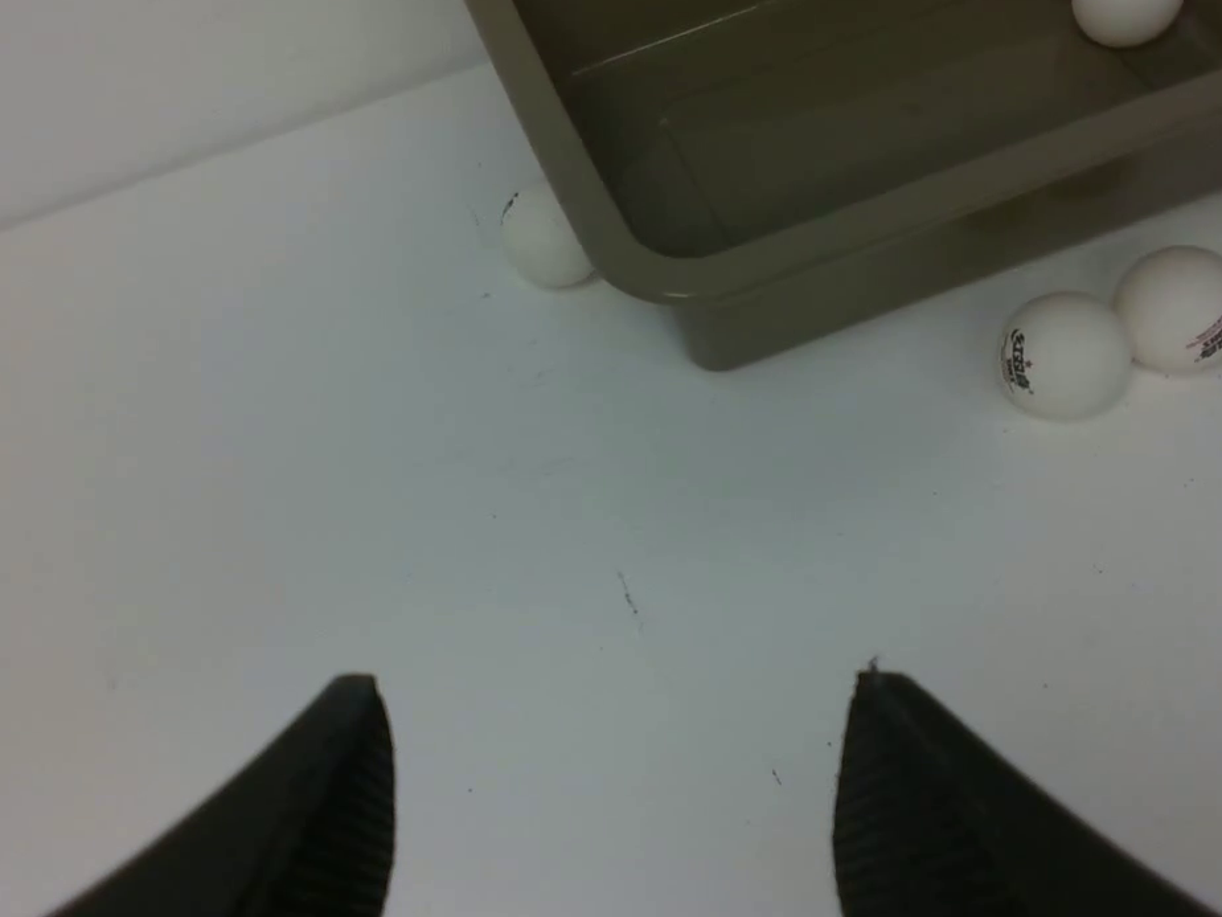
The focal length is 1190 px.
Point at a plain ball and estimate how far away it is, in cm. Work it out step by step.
Pixel: (537, 238)
Opposite edges: (515, 195), (562, 286)
Apparent span = sqrt((562 - 515)**2 + (286 - 195)**2) = 102 px
Physical span ~ 3.7 cm
Depth = focal length * physical span / apparent span = 1190 * 3.7 / 102 = 43.2 cm
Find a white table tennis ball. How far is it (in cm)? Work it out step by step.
Pixel: (1066, 368)
Opposite edges: (1056, 293), (1072, 420)
Apparent span = sqrt((1072 - 1056)**2 + (420 - 293)**2) = 128 px
Physical span ~ 4.0 cm
Depth = focal length * physical span / apparent span = 1190 * 4.0 / 128 = 37.2 cm
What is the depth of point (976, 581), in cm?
37.3
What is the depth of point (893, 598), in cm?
37.3
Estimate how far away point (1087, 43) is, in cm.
48.4
